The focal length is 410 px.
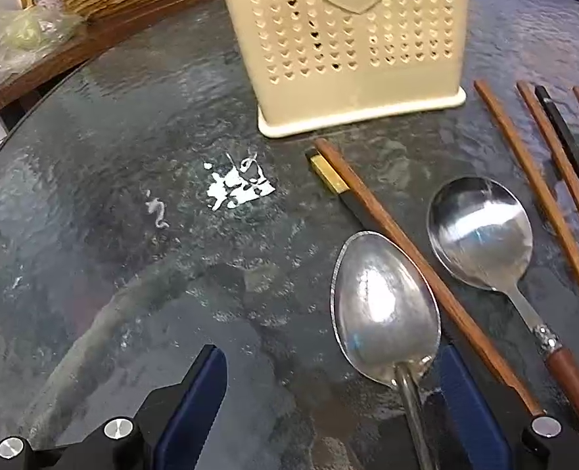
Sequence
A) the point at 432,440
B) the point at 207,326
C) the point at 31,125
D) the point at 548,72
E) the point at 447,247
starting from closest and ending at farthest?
the point at 432,440 → the point at 447,247 → the point at 207,326 → the point at 548,72 → the point at 31,125

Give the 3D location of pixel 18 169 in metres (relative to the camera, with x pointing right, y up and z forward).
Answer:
(-0.264, 0.064, 0.322)

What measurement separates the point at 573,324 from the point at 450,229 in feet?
0.213

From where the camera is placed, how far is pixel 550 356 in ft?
0.377

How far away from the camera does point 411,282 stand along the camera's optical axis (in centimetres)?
13.2

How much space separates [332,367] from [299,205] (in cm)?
8.9

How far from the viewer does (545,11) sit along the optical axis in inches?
13.79

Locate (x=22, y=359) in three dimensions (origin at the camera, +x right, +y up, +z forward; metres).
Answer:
(-0.146, -0.065, 0.175)

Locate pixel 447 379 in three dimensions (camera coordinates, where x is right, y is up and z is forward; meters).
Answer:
(0.043, -0.040, 0.100)

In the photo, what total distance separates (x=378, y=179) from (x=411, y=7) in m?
0.098

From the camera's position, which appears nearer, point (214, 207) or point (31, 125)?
point (214, 207)

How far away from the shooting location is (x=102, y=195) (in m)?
0.251

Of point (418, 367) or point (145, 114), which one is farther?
point (145, 114)

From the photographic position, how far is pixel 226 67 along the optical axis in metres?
0.345

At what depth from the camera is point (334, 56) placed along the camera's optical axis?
0.687 feet

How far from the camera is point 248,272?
0.596ft

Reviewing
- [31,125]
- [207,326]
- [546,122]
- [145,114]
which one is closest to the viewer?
[207,326]

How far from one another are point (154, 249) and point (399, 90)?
168 millimetres

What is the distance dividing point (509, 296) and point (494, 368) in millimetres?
34

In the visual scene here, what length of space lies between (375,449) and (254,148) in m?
0.184

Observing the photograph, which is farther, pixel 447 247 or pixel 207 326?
pixel 207 326

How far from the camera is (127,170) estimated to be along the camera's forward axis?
0.264 m

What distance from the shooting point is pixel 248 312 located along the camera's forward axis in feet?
0.550
